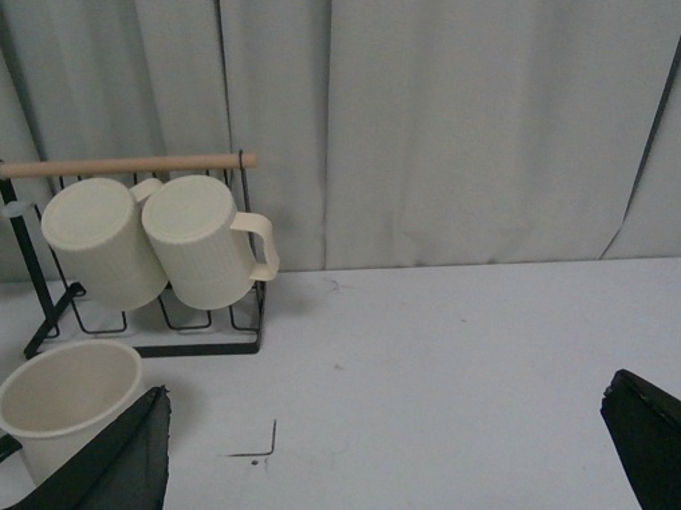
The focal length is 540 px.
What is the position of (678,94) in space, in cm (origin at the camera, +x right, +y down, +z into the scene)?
(32.5, -15.4, 52.4)

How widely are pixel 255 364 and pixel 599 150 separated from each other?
16.13 inches

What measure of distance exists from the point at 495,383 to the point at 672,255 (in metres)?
0.343

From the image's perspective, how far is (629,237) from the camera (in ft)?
2.073

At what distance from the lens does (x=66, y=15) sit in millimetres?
443

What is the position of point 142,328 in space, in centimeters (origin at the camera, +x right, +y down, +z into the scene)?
(-19.9, 7.4, 52.7)

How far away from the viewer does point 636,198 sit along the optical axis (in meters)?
0.596

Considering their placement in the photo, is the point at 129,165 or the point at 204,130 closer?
the point at 129,165

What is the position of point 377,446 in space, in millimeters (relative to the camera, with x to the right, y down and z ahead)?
(28, 149, 410)

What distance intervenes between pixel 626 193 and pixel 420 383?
1.058 feet

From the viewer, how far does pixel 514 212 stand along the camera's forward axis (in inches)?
23.78

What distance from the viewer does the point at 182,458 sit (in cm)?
40.0

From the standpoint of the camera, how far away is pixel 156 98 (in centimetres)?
48.8

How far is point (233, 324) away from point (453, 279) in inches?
10.28

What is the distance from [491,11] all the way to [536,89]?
0.291ft

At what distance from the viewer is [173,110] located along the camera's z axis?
496mm

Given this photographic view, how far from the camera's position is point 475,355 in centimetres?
50.5

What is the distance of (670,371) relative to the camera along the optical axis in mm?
484

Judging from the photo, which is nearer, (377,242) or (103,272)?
(103,272)

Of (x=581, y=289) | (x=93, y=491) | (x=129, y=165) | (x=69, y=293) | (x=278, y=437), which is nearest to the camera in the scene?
(x=93, y=491)

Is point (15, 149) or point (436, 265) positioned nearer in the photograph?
point (15, 149)

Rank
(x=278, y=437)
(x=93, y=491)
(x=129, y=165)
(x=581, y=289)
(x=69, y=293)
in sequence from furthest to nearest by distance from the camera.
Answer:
(x=581, y=289) → (x=69, y=293) → (x=129, y=165) → (x=278, y=437) → (x=93, y=491)

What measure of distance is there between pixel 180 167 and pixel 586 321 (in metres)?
0.428
